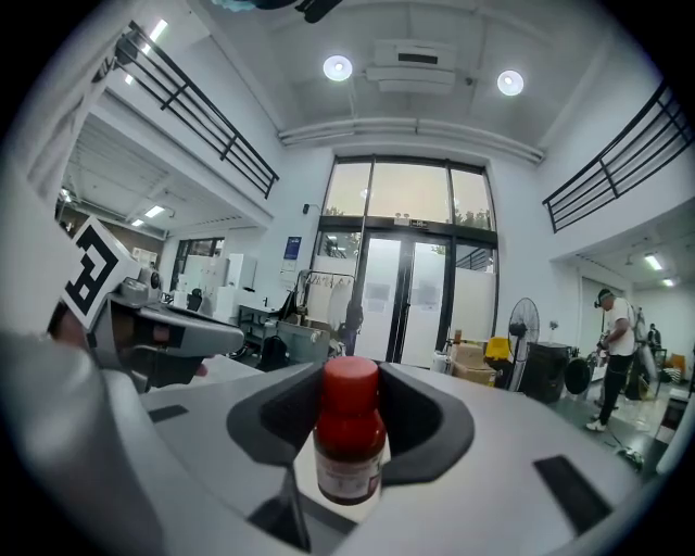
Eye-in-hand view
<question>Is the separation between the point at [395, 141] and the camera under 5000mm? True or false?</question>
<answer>true</answer>
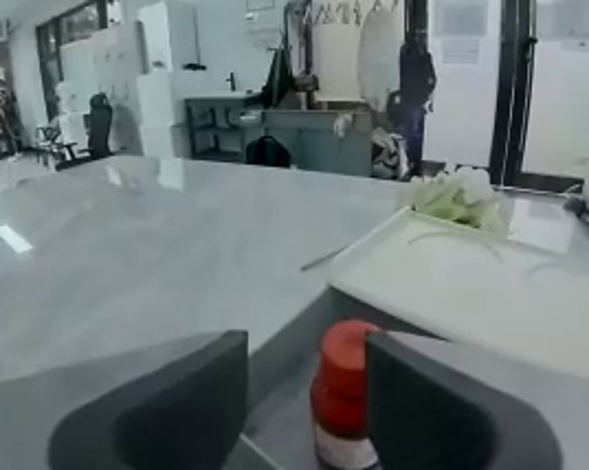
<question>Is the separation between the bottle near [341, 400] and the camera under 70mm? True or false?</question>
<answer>false</answer>
